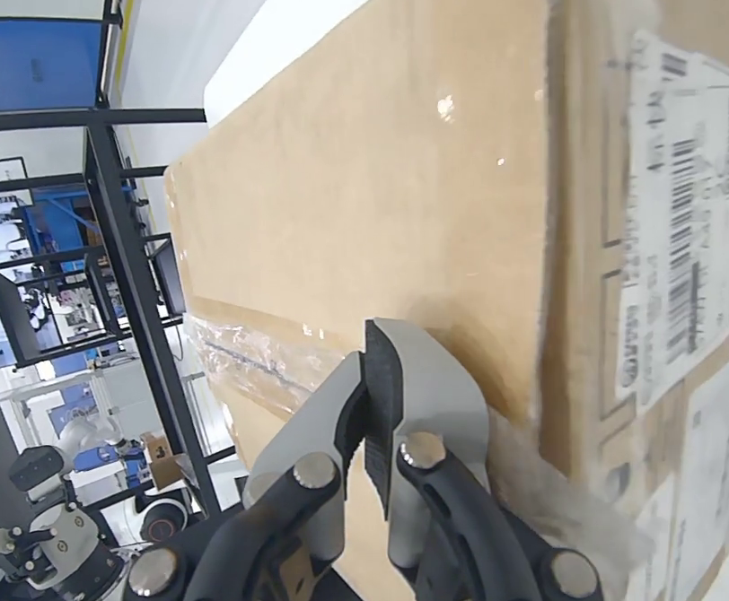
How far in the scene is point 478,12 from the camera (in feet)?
0.29

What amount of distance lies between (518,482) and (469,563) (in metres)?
0.05

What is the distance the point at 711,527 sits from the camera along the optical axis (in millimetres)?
164

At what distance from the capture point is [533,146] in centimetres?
8.6

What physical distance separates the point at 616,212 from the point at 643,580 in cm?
12.3

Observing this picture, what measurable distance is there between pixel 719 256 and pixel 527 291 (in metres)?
0.08

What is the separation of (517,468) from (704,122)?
0.10 meters

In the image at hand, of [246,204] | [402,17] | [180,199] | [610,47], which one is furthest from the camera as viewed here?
[180,199]

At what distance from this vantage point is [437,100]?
105mm

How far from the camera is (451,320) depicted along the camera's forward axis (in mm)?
118

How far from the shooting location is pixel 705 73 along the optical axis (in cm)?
10.5

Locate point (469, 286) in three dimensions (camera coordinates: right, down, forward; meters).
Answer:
(0.027, -0.003, 0.110)

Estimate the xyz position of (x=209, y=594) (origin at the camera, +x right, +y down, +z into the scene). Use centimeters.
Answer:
(-2.2, 4.2, 6.0)

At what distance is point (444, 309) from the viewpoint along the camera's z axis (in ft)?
0.39

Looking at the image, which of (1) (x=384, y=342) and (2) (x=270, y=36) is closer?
(1) (x=384, y=342)

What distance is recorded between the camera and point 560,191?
85 mm

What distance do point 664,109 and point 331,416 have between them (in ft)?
0.34

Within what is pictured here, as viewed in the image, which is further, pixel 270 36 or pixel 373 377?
pixel 270 36

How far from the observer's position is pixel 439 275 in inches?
4.67

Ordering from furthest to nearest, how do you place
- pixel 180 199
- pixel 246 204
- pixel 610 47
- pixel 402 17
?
1. pixel 180 199
2. pixel 246 204
3. pixel 402 17
4. pixel 610 47

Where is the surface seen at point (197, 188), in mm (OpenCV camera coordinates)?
(-105, -68, 281)

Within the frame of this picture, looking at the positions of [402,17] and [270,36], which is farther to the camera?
[270,36]
